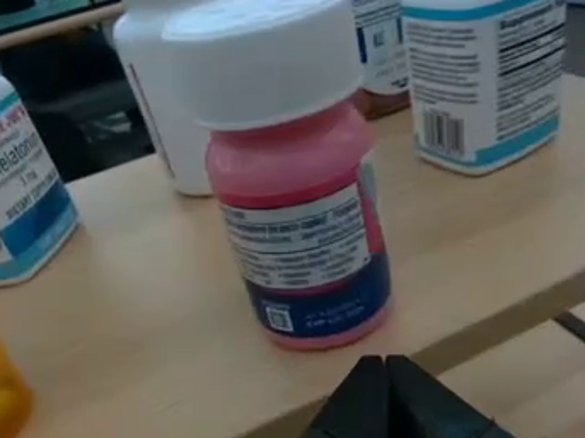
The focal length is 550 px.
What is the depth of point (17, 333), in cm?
17.3
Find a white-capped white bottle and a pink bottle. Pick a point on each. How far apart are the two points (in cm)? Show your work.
White-capped white bottle: at (135, 29), depth ≈ 18.7 cm
Pink bottle: at (260, 45), depth ≈ 9.9 cm
Difference in the image plane ≈ 7.1 cm
Depth difference = 18.7 − 9.9 = 8.8 cm
Distance = √(difference in the image plane² + depth difference²) = √(7.1² + 8.8²) = 11.3 cm
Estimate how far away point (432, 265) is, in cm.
16.0
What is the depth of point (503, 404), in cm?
29.6
